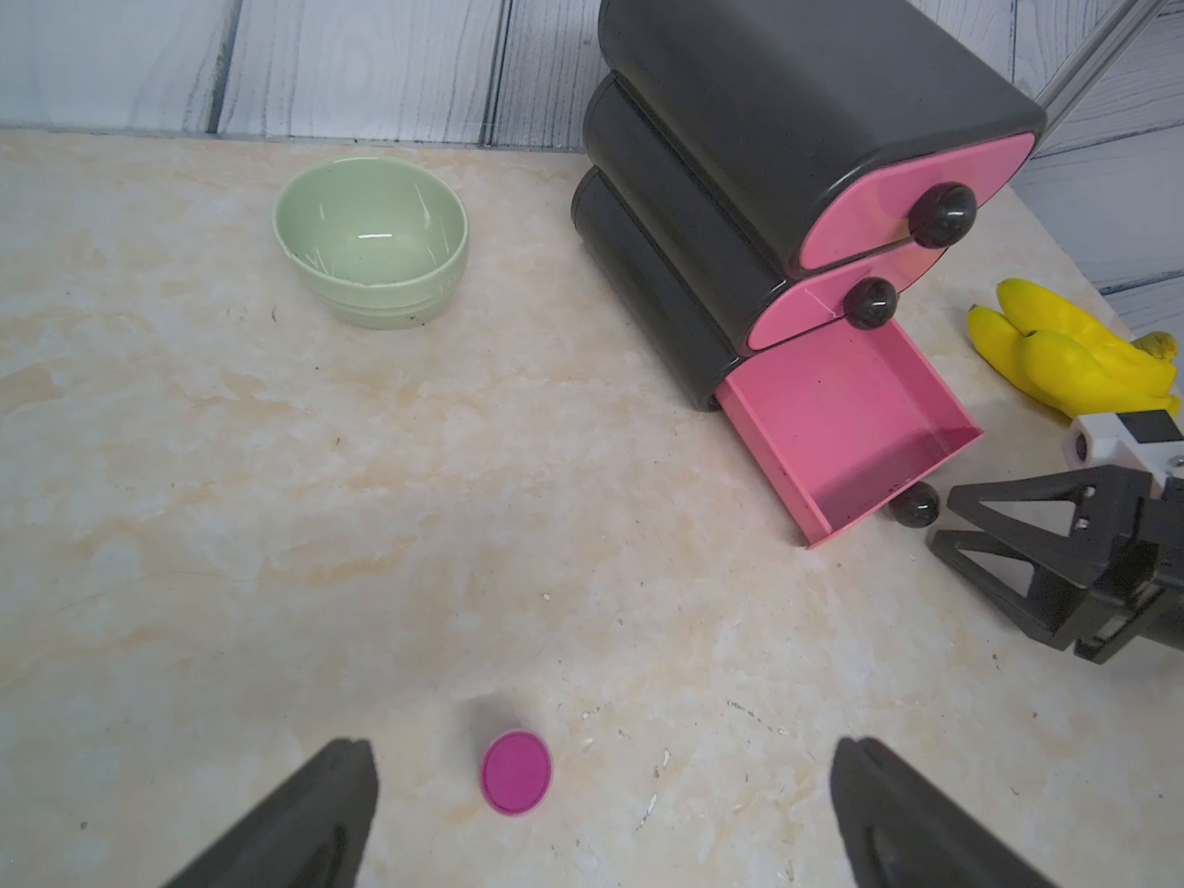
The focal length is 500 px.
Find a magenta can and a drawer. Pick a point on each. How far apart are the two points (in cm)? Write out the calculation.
Magenta can: at (516, 772), depth ≈ 21.8 cm
Drawer: at (746, 155), depth ≈ 24.6 cm
Gap in the image plane ≈ 29.2 cm
Depth gap = 24.6 − 21.8 = 2.8 cm
Distance = √(gap in the image plane² + depth gap²) = √(29.2² + 2.8²) = 29.3 cm
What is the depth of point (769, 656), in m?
0.29
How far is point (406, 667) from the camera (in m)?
0.26
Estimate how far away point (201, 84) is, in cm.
37.5
